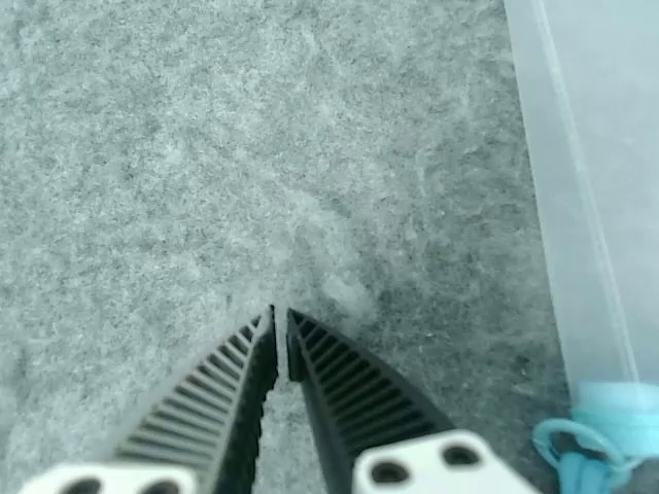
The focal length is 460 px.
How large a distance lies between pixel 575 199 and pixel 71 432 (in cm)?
17.1

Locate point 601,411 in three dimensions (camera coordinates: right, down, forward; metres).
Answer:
(0.066, 0.039, 0.112)

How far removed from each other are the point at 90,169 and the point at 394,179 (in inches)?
4.19

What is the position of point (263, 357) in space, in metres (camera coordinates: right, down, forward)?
(-0.016, 0.026, 0.112)

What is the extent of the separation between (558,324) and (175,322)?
11.6cm

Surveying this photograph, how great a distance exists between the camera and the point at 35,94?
0.569ft

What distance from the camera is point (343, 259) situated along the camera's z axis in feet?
0.478

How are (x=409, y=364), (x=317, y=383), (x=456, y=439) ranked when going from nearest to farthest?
(x=456, y=439) → (x=317, y=383) → (x=409, y=364)

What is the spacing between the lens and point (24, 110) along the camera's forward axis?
17.3 centimetres

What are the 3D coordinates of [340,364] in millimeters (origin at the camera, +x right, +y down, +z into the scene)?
(3, 26, 103)

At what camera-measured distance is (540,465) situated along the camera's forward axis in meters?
0.128

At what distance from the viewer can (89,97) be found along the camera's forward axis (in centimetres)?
17.0

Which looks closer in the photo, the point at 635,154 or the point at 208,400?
the point at 208,400

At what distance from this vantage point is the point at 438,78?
0.153 m

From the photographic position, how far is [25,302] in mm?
157

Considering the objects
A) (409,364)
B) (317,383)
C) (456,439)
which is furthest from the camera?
(409,364)

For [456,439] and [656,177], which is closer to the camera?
[456,439]

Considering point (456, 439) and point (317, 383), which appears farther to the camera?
point (317, 383)

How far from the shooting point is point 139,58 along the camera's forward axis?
170 mm

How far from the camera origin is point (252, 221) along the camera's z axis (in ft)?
0.499

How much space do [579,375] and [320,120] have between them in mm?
110

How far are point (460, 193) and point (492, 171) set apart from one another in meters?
0.012
